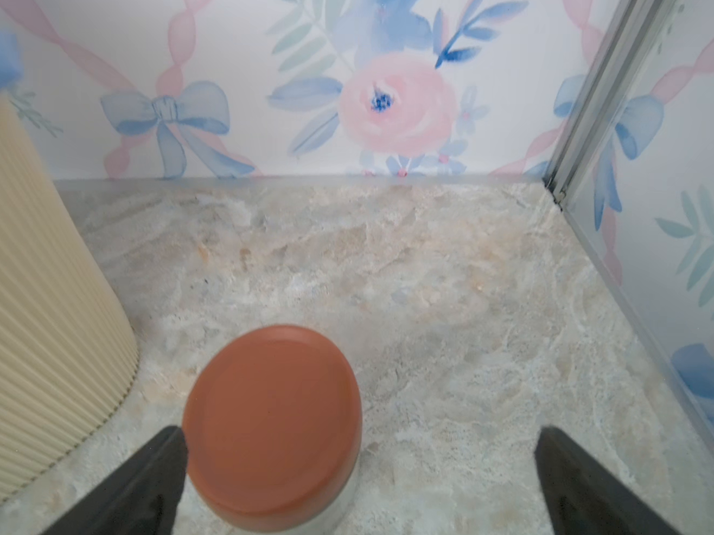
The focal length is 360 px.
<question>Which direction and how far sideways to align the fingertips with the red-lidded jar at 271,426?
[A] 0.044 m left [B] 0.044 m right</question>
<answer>A</answer>
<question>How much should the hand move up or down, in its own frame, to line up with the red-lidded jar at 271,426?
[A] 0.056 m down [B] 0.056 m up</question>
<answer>A</answer>
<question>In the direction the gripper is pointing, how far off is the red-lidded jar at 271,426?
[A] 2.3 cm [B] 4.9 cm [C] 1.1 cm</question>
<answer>B</answer>
